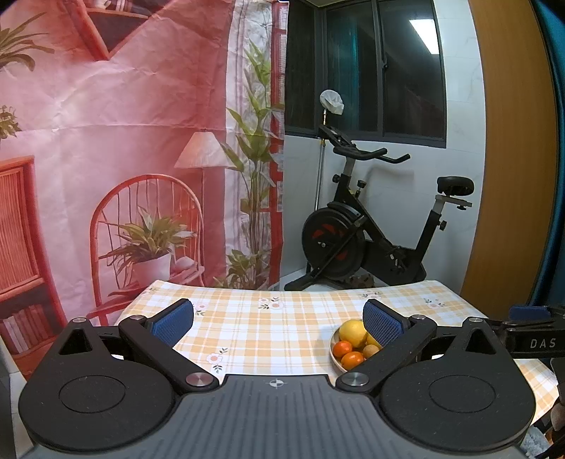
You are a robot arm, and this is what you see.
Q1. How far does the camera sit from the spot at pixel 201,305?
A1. 61.2 centimeters

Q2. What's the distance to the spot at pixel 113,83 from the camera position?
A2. 49.2 centimeters

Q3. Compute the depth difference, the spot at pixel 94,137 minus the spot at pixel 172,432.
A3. 45.9 centimeters

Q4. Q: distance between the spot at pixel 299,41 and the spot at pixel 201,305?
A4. 201.2 centimeters

